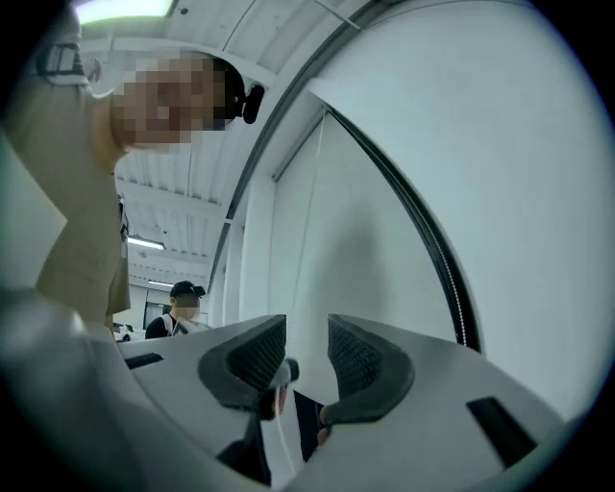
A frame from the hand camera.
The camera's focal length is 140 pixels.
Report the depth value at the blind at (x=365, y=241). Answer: 36.6 cm.
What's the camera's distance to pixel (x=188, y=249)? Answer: 272.9 cm.
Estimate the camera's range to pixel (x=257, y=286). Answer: 74.6 cm.
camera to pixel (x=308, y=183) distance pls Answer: 73.0 cm.
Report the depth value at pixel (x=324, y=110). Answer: 78.5 cm.
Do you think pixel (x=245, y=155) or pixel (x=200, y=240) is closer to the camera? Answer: Pixel (x=245, y=155).
